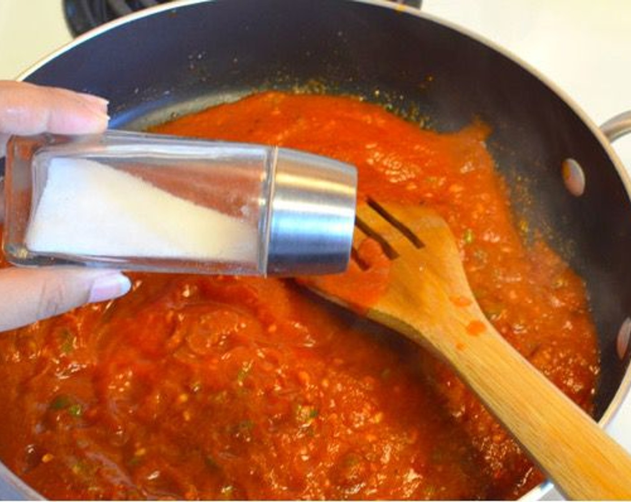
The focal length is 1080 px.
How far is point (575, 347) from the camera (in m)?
0.399
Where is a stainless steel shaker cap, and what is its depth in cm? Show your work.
Pixel: (310, 214)
Opposite edges: (304, 273), (315, 156)
Size in pixels = sqrt((315 - 304)^2 + (273 - 156)^2) = 118 px
Physical size: about 3.5 cm
Depth = focal length * physical size / size in pixels = 1080 * 3.5 / 118 = 32.0 cm
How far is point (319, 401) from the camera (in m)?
0.375
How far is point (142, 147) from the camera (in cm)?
31.5
